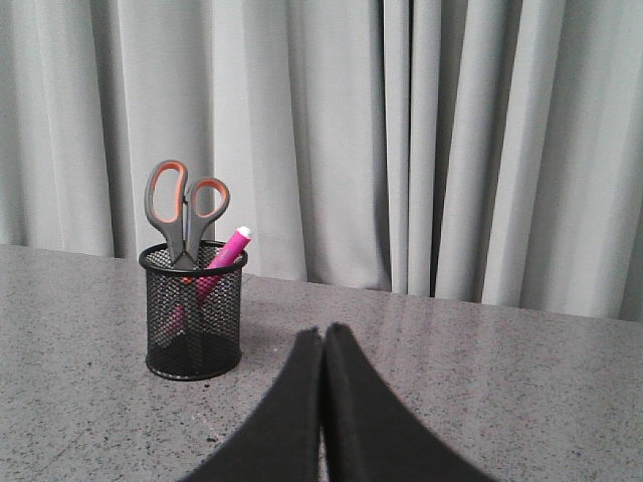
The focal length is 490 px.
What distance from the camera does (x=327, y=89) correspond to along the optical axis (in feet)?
2.09

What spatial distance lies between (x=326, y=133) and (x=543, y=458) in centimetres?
44.8

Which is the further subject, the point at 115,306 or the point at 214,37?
the point at 214,37

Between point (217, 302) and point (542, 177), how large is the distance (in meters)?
0.42

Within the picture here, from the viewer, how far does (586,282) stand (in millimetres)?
601

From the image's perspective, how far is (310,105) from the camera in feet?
2.12

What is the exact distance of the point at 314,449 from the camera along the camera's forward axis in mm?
68

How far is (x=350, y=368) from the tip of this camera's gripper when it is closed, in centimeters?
2.8

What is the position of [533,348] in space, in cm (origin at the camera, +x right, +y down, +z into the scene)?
(20.7, 11.7, 49.1)

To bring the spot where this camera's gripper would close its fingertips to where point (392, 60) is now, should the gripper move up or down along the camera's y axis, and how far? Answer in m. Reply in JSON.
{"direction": "up", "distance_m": 0.236}

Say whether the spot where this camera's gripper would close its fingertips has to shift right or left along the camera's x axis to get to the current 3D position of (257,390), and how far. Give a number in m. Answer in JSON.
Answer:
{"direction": "left", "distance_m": 0.055}

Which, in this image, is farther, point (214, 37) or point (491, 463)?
point (214, 37)

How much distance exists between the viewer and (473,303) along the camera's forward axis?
23.61 inches

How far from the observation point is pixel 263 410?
78mm

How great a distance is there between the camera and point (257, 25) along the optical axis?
588 millimetres

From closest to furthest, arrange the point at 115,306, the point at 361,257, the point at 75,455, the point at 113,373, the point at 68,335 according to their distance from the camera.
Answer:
the point at 75,455
the point at 113,373
the point at 68,335
the point at 115,306
the point at 361,257

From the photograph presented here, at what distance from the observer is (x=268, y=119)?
0.61 m

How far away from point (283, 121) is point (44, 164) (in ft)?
1.25

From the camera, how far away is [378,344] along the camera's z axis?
19.07 inches

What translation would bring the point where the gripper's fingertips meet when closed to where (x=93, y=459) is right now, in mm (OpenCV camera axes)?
(-146, 112, 194)

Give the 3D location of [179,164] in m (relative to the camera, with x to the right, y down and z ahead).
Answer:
(-0.141, -0.064, 0.476)

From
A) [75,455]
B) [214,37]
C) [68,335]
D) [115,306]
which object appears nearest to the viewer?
[75,455]

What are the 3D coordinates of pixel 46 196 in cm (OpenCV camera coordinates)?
(-41.7, -5.2, 74.4)

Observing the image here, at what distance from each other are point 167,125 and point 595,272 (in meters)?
0.57

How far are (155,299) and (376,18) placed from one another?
419 mm

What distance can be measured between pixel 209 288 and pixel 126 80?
36.4 centimetres

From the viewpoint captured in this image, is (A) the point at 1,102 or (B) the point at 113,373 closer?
(B) the point at 113,373
